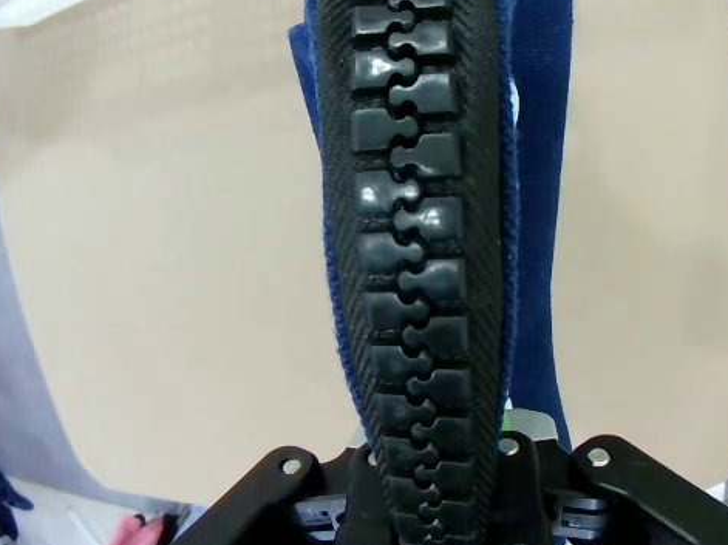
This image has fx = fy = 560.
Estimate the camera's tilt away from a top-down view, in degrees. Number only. 23
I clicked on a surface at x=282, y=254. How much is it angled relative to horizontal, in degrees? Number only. 0
